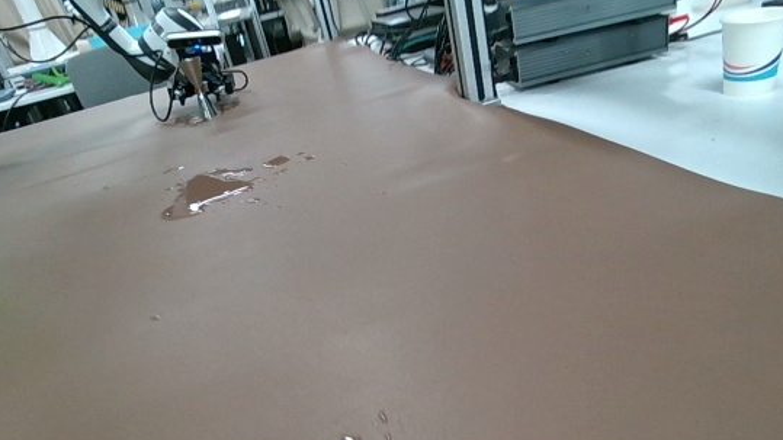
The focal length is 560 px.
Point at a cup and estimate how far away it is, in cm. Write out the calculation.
Location: (753, 32)
Opposite edges: (757, 7), (757, 95)
Apparent size = 95 − 7 = 88 px
Physical size ≈ 9.6 cm
Distance from the camera = focal length × physical size / apparent size = 560 × 9.6 / 88 = 61.1 cm
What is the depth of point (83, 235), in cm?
69.2
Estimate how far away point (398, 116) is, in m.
0.85
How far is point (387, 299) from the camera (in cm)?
41.9
